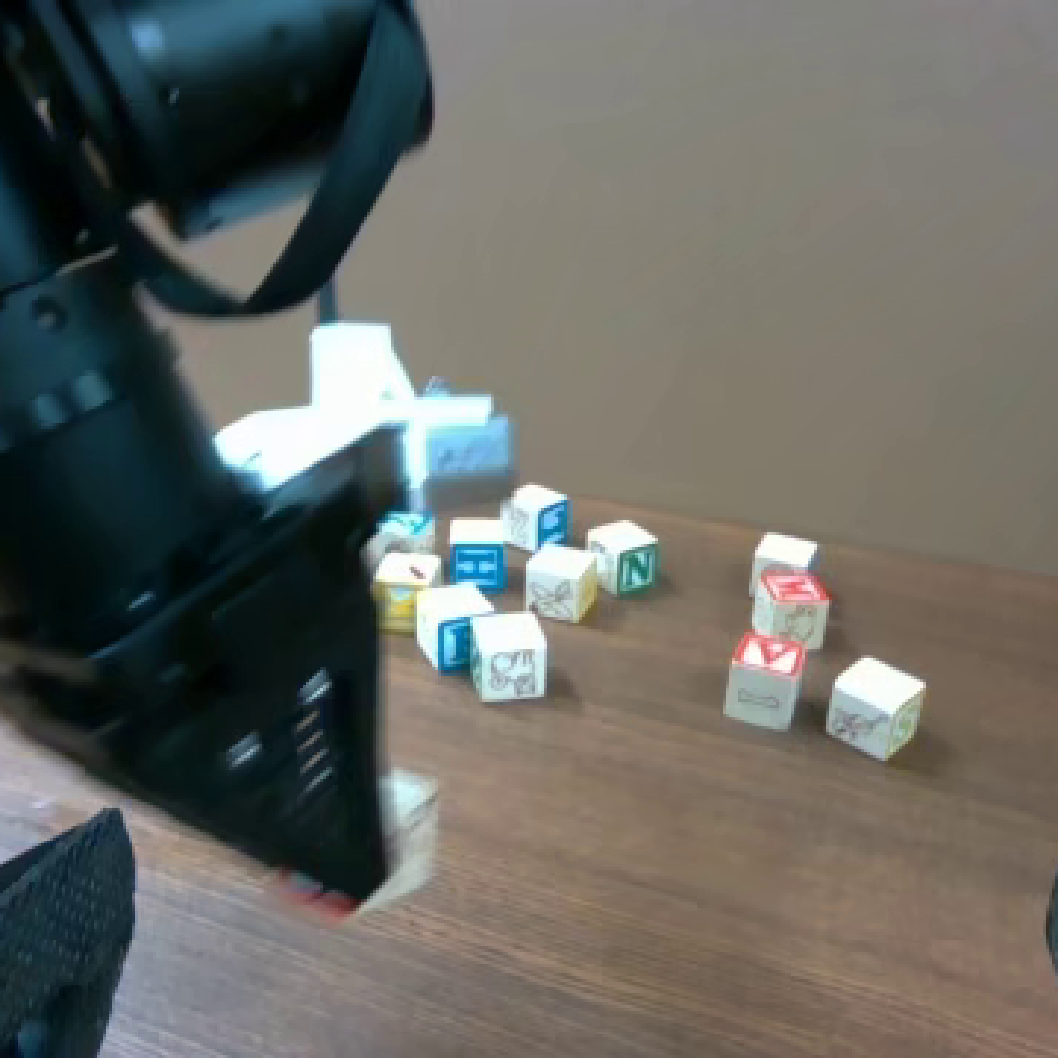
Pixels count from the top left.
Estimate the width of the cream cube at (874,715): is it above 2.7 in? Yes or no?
No
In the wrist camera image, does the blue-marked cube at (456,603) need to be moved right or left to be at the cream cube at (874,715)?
Right
